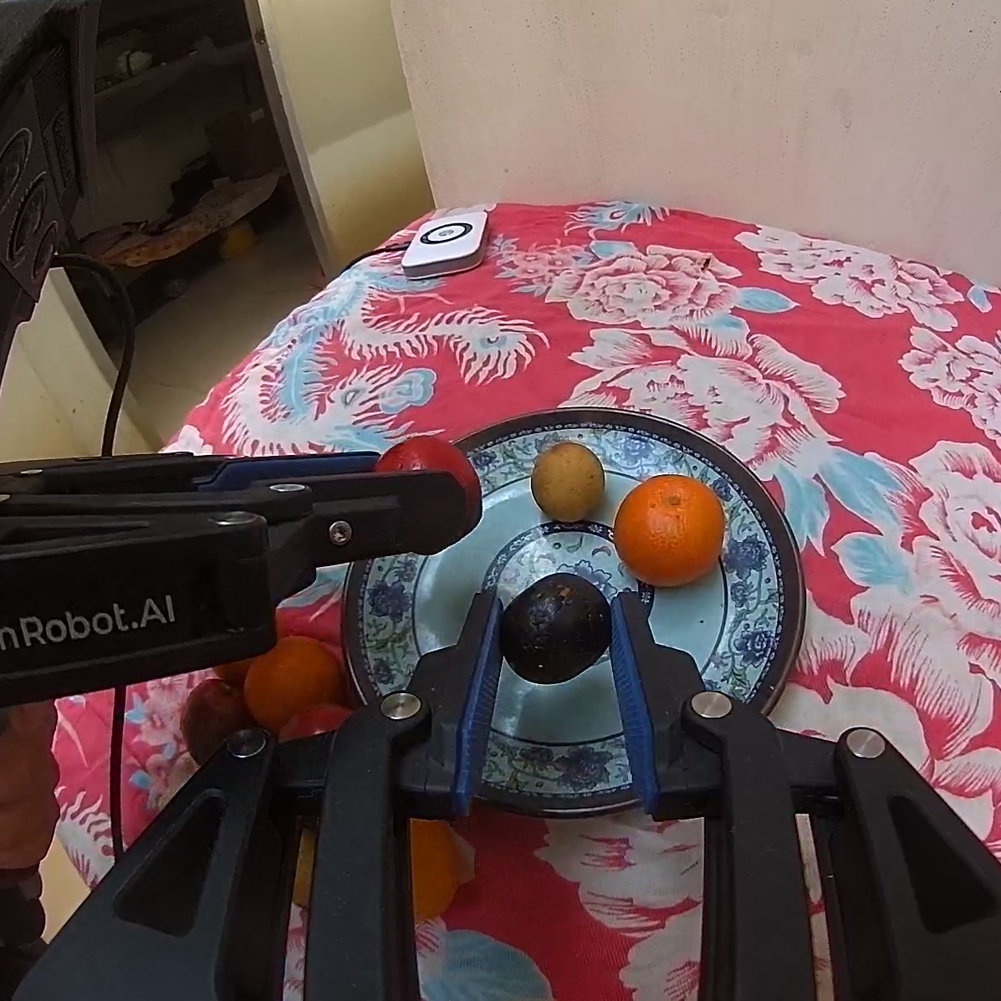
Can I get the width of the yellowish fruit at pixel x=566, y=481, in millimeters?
25 mm
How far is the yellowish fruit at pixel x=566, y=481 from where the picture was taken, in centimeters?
17.2 cm
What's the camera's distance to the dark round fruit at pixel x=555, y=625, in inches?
4.4 in
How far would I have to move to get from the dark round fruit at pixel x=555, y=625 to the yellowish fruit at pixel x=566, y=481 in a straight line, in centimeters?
6.9 cm
